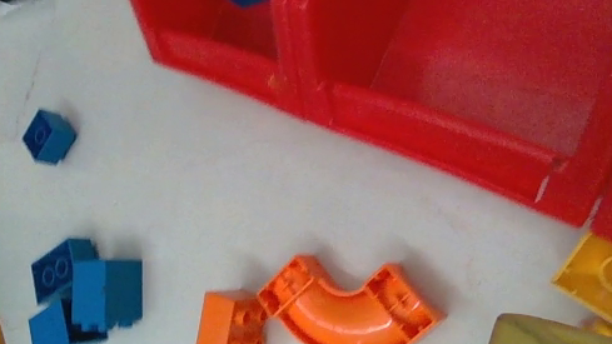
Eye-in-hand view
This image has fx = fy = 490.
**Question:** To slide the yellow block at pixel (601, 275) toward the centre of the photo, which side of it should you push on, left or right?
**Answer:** right

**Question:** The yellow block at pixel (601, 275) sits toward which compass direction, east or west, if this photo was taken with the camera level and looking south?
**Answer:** west

